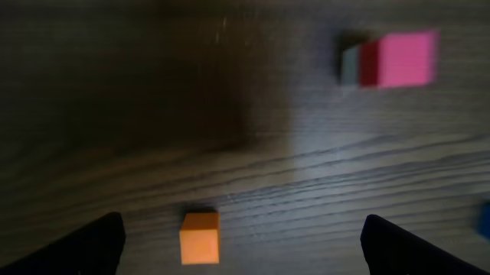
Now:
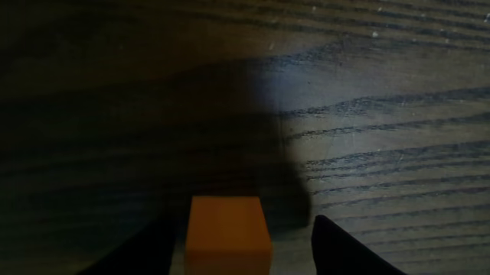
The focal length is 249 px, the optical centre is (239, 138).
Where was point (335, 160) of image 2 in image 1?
[255, 192]
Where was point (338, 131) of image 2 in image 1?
[252, 177]
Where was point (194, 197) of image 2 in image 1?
[187, 214]
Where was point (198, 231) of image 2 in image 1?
[186, 226]
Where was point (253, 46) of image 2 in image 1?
[207, 144]
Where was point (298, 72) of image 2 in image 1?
[228, 152]
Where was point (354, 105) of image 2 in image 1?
[257, 164]
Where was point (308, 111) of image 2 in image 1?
[236, 169]
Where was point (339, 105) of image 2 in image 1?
[250, 165]
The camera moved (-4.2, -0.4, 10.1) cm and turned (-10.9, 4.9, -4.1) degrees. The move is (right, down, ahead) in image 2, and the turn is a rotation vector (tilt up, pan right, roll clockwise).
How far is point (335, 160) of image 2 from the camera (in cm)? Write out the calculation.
Same point in image 1: (255, 192)
Lens distortion: small
Corrected for the turn = (255, 192) rotated by (10.9, -4.9, 4.1) degrees = (231, 144)
Disparity in x = 231 - 335 = -104 px
Pixels from centre = 231 - 239 = -8 px
Depth = (focal length * move right - pixels from centre * move ahead) / disparity = (249 * (-4.2) - (-8) * 10.1) / (-104) = (-1045.8 - (-80.8)) / (-104) = -965 / (-104) = 9.3 cm
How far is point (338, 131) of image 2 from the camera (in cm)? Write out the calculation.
Same point in image 1: (252, 177)
Lens distortion: small
Corrected for the turn = (252, 177) rotated by (10.9, -4.9, 4.1) degrees = (230, 129)
Disparity in x = 230 - 338 = -108 px
Pixels from centre = 230 - 239 = -9 px
Depth = (focal length * move right - pixels from centre * move ahead) / disparity = (249 * (-4.2) - (-9) * 10.1) / (-108) = (-1045.8 - (-90.9)) / (-108) = -954.9 / (-108) = 8.8 cm
